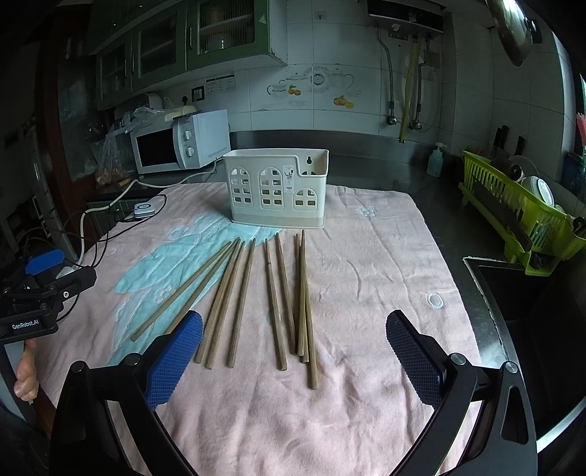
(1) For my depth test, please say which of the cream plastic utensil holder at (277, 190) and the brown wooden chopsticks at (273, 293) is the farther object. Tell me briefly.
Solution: The cream plastic utensil holder.
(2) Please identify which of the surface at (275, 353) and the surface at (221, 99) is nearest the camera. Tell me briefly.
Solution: The surface at (275, 353) is in front.
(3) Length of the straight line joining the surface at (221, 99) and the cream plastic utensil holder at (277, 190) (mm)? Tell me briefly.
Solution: Approximately 982 mm.
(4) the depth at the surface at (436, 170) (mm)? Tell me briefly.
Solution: 821 mm, roughly.
